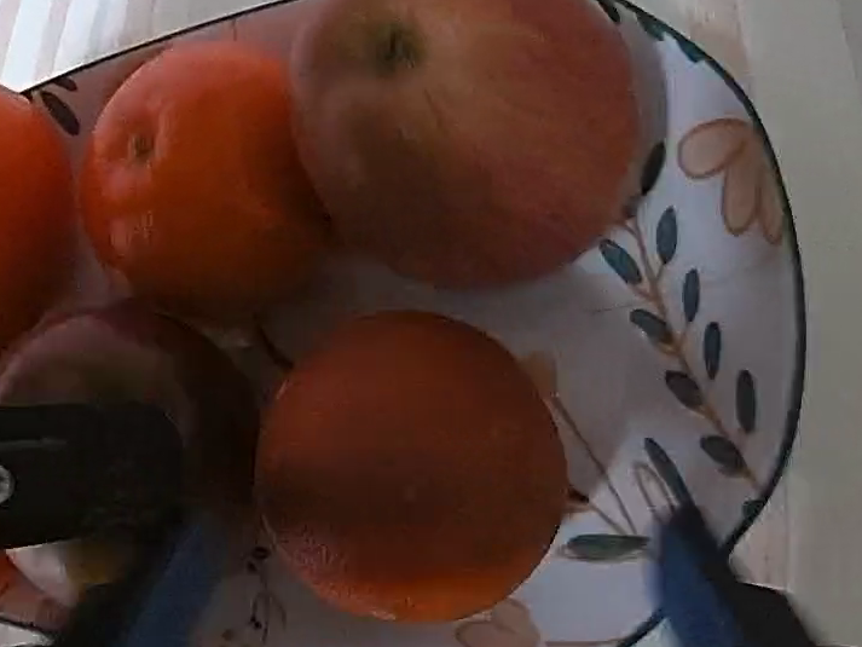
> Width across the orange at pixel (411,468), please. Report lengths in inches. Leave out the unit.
2.1
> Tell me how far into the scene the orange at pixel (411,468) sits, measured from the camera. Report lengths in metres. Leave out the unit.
0.115
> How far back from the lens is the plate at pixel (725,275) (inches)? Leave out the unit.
5.4
